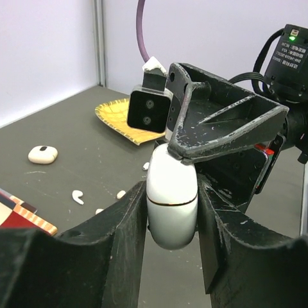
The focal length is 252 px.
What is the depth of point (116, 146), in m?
0.60
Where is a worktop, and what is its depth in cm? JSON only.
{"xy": [90, 147], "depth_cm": 59.0}
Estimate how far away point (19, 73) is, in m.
0.64
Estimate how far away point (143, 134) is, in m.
0.61
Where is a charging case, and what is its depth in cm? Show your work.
Location: (171, 205)
Opposite edges: (172, 156), (172, 249)
Size in the image = 249 − 156 = 93 px
Actual size ≈ 4.3 cm
Depth = focal length × actual size ÷ size in the image = 252 × 4.3 ÷ 93 = 11.7 cm
